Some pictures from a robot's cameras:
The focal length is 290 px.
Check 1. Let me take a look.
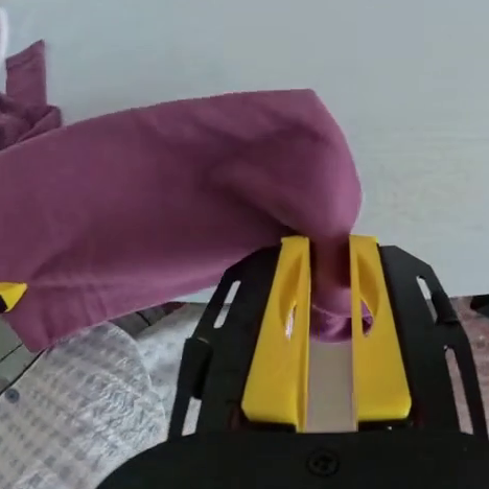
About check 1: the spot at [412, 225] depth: 21.6 cm.
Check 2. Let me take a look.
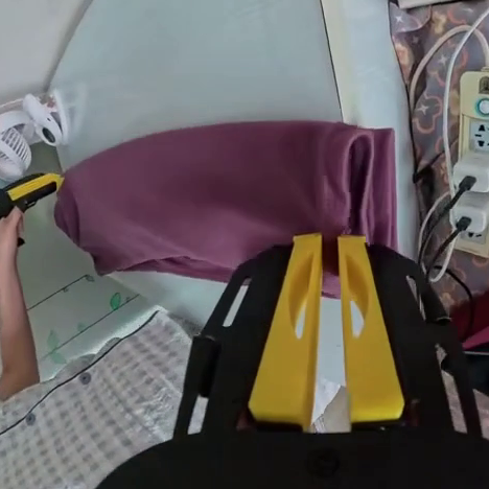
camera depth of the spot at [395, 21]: 26.4 cm.
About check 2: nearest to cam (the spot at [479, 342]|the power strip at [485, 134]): The power strip at [485, 134].
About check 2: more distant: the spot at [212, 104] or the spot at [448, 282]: The spot at [448, 282].
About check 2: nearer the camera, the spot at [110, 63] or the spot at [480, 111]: The spot at [480, 111].
